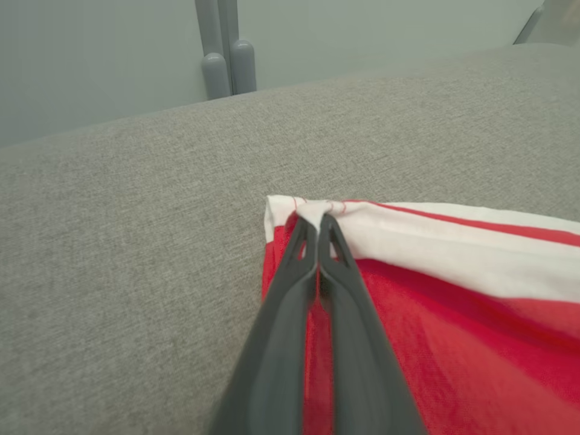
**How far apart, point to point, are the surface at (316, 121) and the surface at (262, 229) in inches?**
3.6

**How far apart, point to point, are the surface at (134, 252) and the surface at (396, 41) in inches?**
27.4

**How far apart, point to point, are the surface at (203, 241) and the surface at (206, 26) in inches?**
16.0

